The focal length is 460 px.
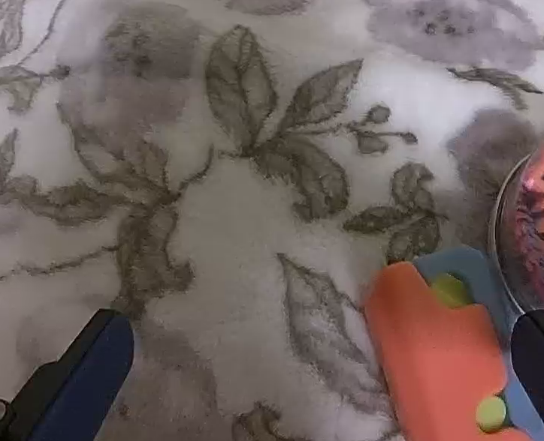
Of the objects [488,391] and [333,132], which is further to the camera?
[333,132]

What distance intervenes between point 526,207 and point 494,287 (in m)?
0.026

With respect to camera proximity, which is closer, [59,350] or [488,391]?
[488,391]

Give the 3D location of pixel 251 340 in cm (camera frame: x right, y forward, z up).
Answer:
(-0.7, 13.9, -3.7)

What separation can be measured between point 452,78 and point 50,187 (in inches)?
6.19

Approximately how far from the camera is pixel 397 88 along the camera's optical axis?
160 millimetres

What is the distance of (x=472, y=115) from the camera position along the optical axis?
15.5 centimetres

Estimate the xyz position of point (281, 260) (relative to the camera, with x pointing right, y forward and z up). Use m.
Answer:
(0.003, 0.146, -0.013)

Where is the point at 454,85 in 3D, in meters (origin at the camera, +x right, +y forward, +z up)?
(0.068, 0.159, 0.050)

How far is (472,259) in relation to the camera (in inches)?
4.91

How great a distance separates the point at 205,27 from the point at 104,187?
71 millimetres

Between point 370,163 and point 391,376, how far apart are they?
0.071 m

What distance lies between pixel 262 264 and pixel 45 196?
3.37 inches

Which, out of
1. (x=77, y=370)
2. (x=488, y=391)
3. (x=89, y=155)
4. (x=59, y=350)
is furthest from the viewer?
(x=89, y=155)

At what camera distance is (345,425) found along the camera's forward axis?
12.9 cm

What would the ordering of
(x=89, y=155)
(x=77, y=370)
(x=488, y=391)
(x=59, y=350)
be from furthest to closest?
1. (x=89, y=155)
2. (x=59, y=350)
3. (x=488, y=391)
4. (x=77, y=370)

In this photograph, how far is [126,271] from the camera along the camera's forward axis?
0.148m

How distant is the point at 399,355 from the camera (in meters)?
0.118

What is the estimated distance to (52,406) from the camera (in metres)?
0.075

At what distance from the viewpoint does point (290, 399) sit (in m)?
0.133

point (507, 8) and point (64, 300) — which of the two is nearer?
point (64, 300)

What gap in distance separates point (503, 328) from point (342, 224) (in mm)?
60

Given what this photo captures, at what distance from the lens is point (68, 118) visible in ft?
0.550
